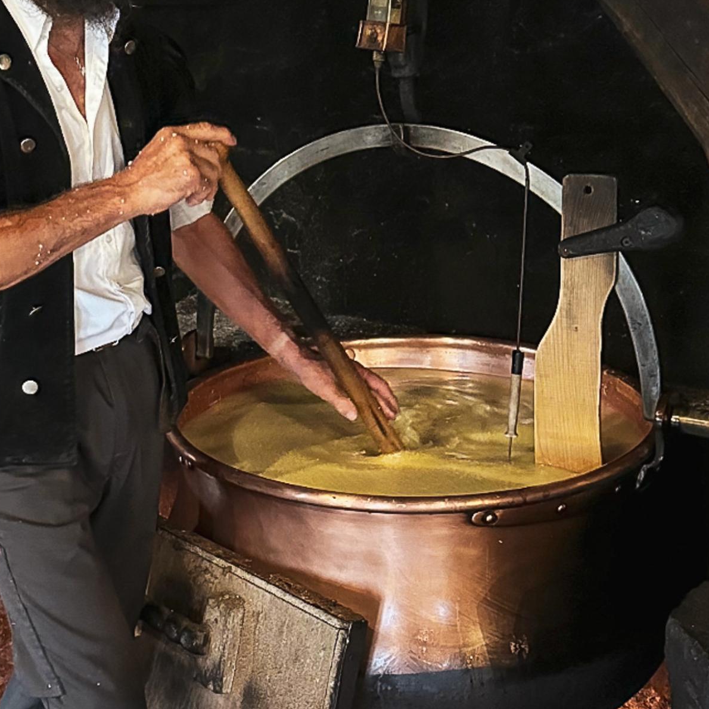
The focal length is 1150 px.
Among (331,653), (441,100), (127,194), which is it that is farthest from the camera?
(441,100)

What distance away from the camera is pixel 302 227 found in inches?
130

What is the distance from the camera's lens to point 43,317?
1692 millimetres

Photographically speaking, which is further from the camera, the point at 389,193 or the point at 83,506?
the point at 389,193

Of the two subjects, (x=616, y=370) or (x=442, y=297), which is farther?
(x=442, y=297)

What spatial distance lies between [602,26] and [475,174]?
1.69ft

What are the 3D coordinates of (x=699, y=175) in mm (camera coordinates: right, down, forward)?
(759, -393, 2504)

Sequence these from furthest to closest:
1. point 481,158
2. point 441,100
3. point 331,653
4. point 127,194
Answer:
point 441,100, point 481,158, point 331,653, point 127,194

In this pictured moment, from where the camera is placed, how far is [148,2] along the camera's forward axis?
2942mm

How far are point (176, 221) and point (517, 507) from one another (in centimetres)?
81

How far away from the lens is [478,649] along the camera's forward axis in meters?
2.00

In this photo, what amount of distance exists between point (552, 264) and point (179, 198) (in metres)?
1.42

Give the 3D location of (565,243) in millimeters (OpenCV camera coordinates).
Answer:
(381, -200, 2063)

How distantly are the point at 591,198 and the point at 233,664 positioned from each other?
1.06 metres

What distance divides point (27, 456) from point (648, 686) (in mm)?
1662

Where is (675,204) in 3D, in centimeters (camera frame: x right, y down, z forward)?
(72, -34, 257)

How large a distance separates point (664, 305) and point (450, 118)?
72cm

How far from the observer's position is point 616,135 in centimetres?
261

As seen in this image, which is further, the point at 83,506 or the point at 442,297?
the point at 442,297

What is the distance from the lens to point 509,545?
77.1 inches

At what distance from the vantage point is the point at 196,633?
6.97ft

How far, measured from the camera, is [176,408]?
78.5 inches

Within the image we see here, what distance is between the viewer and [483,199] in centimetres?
292
